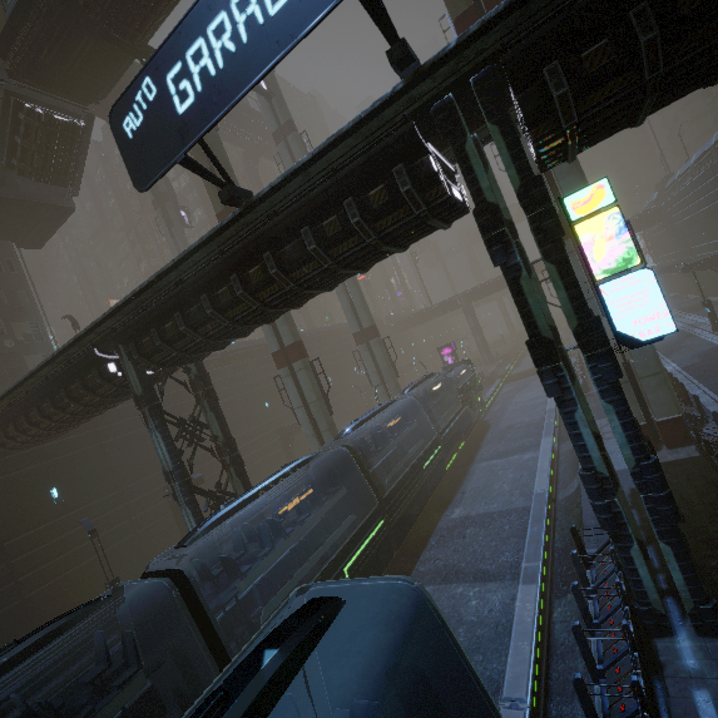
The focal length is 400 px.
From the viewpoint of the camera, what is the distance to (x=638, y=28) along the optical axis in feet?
21.3

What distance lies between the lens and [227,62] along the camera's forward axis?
24.3 ft

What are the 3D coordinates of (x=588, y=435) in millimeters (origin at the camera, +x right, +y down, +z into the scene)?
(4691, 1571, 8237)

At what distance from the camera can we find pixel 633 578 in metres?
8.32

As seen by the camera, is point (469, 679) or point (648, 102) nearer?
point (469, 679)

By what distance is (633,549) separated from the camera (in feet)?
27.0

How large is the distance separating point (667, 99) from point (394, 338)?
60057mm

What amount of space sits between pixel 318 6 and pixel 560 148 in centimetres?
530

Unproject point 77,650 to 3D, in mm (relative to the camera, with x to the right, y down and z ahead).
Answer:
(-13368, 13847, 18772)

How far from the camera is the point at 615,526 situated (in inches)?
325

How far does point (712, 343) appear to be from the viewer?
27255 mm

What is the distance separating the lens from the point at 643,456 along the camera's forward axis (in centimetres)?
789

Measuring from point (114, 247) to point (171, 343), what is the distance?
77.0 metres

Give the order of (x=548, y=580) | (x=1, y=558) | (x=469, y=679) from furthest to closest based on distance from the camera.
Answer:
(x=1, y=558), (x=548, y=580), (x=469, y=679)

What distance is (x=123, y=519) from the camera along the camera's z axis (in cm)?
2445

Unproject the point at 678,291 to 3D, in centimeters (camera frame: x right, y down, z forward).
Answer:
(4616, -974, 5844)

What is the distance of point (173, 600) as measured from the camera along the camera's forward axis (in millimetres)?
8904

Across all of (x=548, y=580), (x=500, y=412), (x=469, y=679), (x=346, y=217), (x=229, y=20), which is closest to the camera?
(x=469, y=679)

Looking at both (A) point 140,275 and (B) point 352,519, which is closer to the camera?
(B) point 352,519

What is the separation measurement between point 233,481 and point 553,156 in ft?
52.2

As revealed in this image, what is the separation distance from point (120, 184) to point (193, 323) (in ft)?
249

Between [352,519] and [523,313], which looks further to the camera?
[352,519]

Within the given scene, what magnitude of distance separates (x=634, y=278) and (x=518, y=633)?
356 inches
